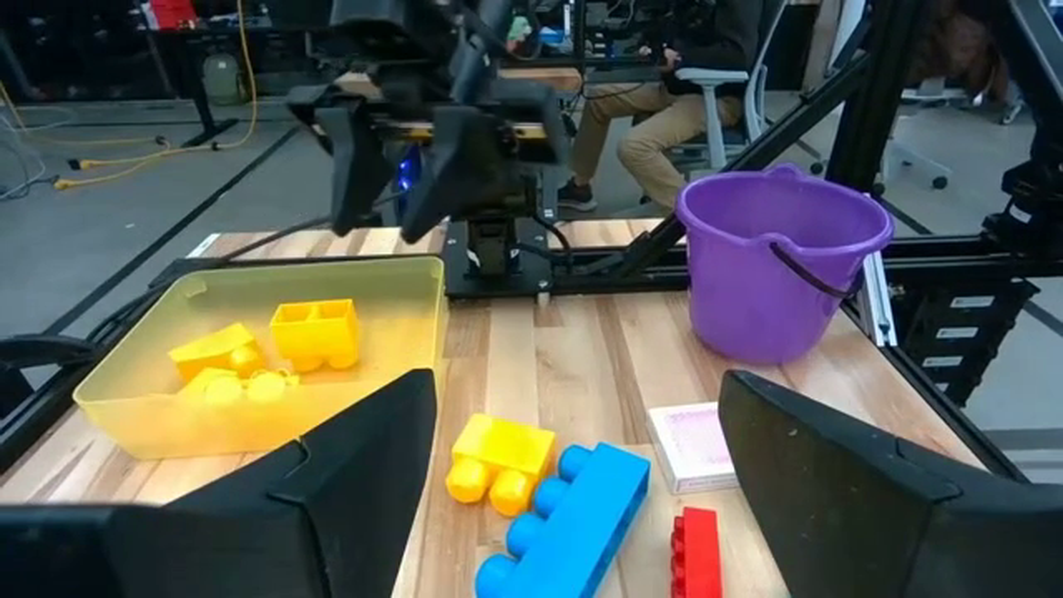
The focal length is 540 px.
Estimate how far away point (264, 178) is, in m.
3.229
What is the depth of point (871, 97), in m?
0.476
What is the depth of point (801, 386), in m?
0.458
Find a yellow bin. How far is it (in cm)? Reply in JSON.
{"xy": [163, 424], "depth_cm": 38.1}
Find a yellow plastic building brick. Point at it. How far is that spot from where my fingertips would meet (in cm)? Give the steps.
Where the fingertips would meet: pixel (584, 398), depth ≈ 11.0 cm
Yellow plastic building brick: pixel (504, 449), depth ≈ 36.7 cm
Ahead = object depth − fingertip depth = 36.7 − 11.0 = 25.7 cm
Right of the fingertips ≈ -3.1 cm
Down from the fingertips ≈ 8.0 cm
Distance = √(ahead² + right² + down²) = √(25.7² + (-3.1)² + 8.0²) = 27.1 cm
